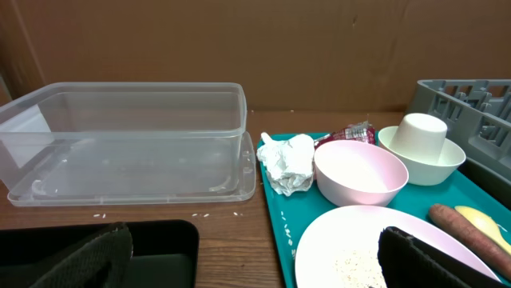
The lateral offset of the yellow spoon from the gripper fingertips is 269 millimetres right.
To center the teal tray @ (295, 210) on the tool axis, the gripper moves 51 millimetres right and 148 millimetres down.
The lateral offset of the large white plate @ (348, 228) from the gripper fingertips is 106 millimetres right.
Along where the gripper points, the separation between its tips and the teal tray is 189 millimetres.
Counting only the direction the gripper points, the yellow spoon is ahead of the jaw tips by 167 millimetres.
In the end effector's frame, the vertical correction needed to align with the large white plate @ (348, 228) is 143 millimetres down.
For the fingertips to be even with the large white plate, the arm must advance 152 millimetres.
